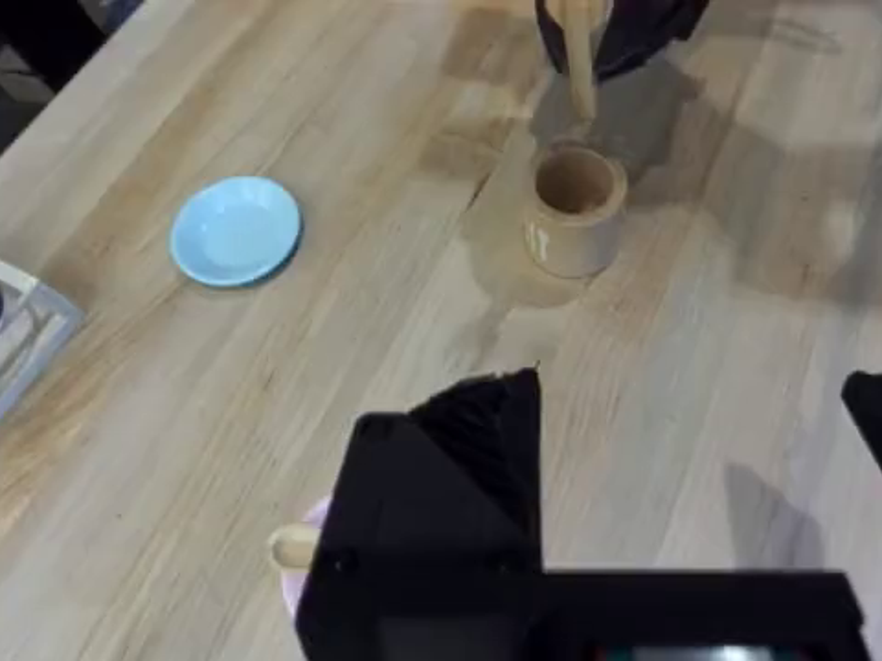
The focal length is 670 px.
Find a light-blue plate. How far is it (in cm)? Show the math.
Position in the image: (239, 223)
Opposite edges: (171, 231), (300, 231)
Size in the image = 300 - 171 = 129 px
Real size: about 8.0 cm
Distance from the camera = focal length * real size / size in the image = 670 * 8.0 / 129 = 41.6 cm
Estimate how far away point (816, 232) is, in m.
0.418
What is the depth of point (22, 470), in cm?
36.4
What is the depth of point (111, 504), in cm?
35.6
